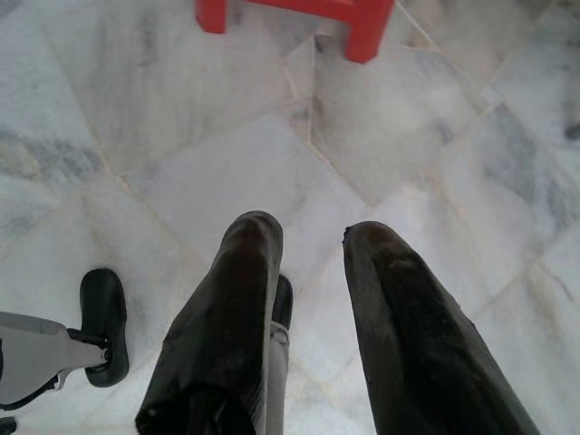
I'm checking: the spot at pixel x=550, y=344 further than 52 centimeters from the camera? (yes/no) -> yes
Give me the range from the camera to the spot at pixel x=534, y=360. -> about 27.2 inches
